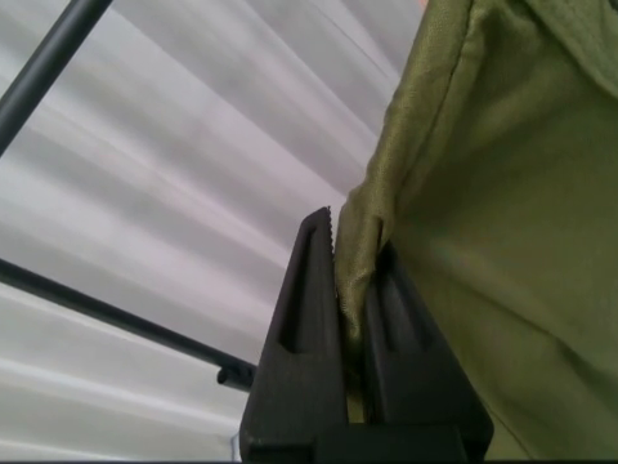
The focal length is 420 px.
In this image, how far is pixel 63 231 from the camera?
979 millimetres

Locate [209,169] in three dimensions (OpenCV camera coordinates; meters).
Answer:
(-0.261, -0.163, 1.086)

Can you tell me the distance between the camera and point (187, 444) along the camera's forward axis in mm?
1374

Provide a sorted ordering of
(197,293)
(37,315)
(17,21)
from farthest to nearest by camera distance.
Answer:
(197,293), (37,315), (17,21)

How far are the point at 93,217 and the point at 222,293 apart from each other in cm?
42.6

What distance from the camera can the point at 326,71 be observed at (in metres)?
1.131

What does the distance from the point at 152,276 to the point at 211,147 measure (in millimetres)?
389

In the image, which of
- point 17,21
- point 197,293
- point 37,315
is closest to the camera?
point 17,21

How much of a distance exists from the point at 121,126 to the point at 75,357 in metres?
0.622

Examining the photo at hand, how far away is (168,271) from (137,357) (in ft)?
0.898

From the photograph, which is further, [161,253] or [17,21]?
[161,253]

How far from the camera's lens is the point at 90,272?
1045 millimetres

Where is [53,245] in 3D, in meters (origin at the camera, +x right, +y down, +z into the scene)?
(-0.616, 0.033, 0.985)

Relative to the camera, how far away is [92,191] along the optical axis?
967 mm

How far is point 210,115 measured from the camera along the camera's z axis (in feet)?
3.402

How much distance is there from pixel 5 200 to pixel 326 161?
81.2 centimetres

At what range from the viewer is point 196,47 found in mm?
965

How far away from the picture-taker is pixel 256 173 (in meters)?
1.171

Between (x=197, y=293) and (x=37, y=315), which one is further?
(x=197, y=293)

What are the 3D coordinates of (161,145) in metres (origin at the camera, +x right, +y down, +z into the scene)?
(-0.358, -0.211, 1.003)

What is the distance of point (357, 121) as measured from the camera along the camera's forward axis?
1219mm

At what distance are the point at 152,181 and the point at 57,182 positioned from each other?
207 mm

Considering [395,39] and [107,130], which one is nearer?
[107,130]
